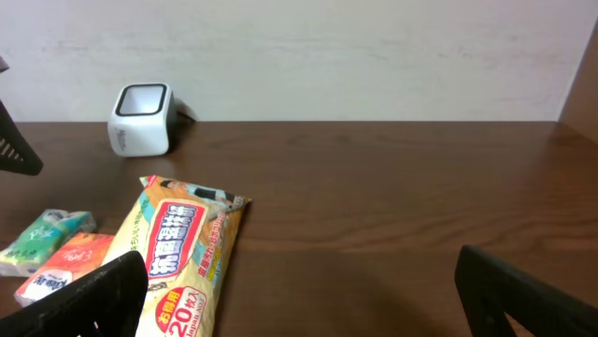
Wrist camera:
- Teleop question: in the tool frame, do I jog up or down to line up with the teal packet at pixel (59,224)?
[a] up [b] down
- b
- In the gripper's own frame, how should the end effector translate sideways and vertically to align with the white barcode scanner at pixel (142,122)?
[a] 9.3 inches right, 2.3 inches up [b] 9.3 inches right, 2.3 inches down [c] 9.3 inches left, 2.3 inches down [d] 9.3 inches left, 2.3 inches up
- c
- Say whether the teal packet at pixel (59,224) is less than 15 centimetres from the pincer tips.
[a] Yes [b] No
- b
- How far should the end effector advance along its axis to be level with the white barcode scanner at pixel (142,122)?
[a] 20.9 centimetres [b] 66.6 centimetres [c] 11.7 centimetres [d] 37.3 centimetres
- d
